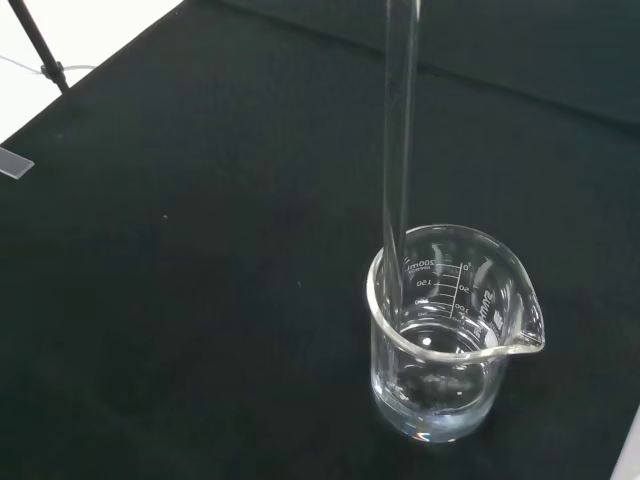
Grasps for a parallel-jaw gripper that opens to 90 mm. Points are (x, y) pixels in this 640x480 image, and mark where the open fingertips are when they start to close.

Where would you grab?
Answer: [[350, 305], [555, 346]]

